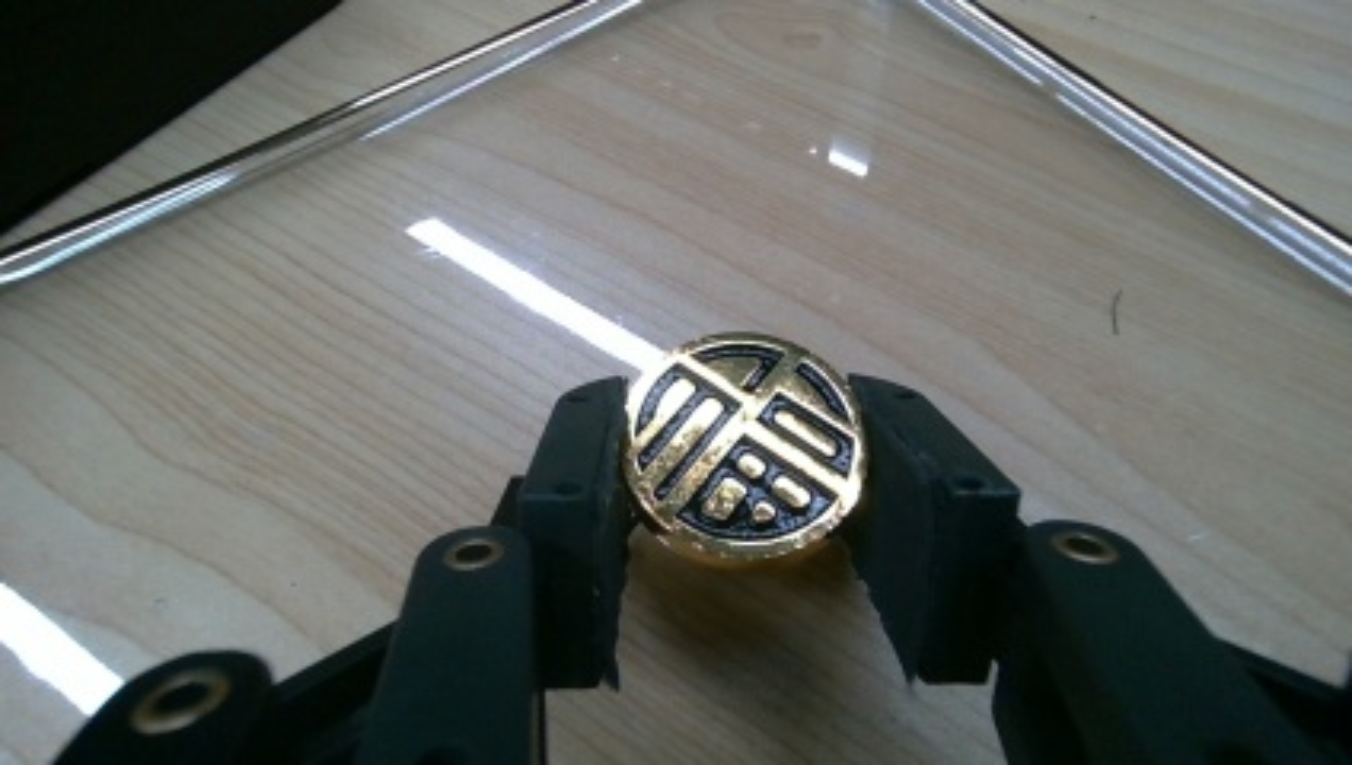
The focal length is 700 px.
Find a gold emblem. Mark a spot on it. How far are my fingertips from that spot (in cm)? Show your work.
Where the fingertips would meet: pixel (729, 422), depth ~ 11.2 cm
Gold emblem: pixel (744, 438), depth ~ 8.4 cm
Ahead = object depth - fingertip depth = 8.4 - 11.2 = -2.8 cm
Right of the fingertips ~ 0.0 cm
Down from the fingertips ~ 0.0 cm
Total distance = sqrt(ahead**2 + right**2 + down**2) = sqrt((-2.8)**2 + 0.0**2 + 0.0**2) = 2.8 cm
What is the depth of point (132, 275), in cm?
14.2
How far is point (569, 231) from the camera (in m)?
0.15
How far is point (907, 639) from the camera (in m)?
0.07
